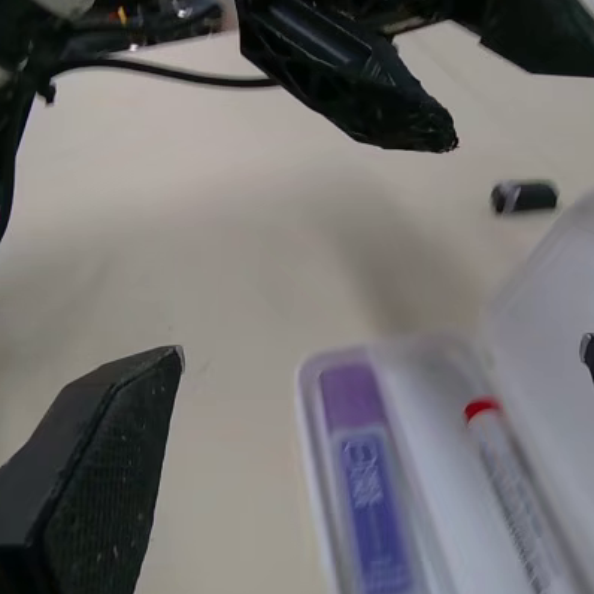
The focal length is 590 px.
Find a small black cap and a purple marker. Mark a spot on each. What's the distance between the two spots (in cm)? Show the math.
Small black cap: pixel (524, 196), depth ≈ 35.6 cm
Purple marker: pixel (367, 500), depth ≈ 23.0 cm
Difference across the image ≈ 17.5 cm
Depth difference = 35.6 - 23.0 = 12.6 cm
Total distance = √(difference across the image² + depth difference²) = √(17.5² + 12.6²) = 21.6 cm
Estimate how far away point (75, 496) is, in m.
0.062
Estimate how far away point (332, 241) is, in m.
0.356
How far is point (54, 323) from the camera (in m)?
0.322
